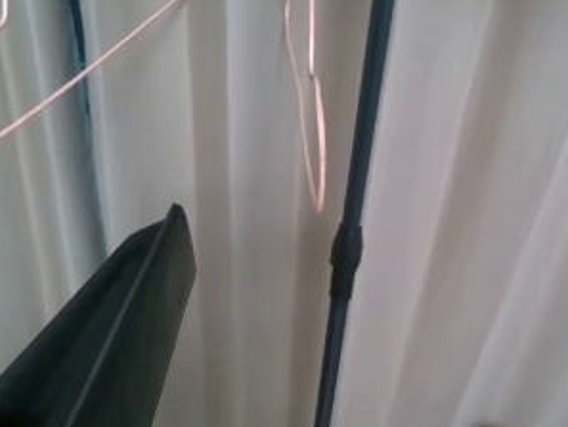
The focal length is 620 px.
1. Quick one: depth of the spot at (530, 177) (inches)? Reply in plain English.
In camera coordinates, the spot at (530, 177) has a depth of 30.7 in.
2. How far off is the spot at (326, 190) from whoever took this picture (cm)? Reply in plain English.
The spot at (326, 190) sits 90.1 cm from the camera.
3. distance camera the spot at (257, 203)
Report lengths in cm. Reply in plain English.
The depth of the spot at (257, 203) is 87.6 cm.
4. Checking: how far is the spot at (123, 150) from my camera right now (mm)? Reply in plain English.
Measured from the camera, the spot at (123, 150) is 848 mm away.
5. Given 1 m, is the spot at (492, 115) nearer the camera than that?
Yes
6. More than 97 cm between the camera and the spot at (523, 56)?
No
